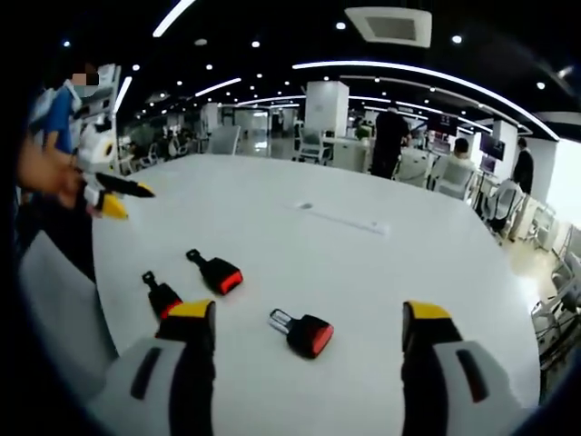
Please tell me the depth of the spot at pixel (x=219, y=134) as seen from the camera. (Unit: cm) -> Roughly 163.6 centimeters from the viewpoint.
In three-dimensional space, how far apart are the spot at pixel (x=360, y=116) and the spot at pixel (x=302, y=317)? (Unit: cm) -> roughly 615.5 centimeters
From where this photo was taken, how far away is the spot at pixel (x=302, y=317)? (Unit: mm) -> The camera is 236 millimeters from the spot at pixel (x=302, y=317).
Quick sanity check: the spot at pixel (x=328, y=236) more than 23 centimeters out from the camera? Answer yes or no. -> yes
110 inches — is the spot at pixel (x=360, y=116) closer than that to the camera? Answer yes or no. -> no
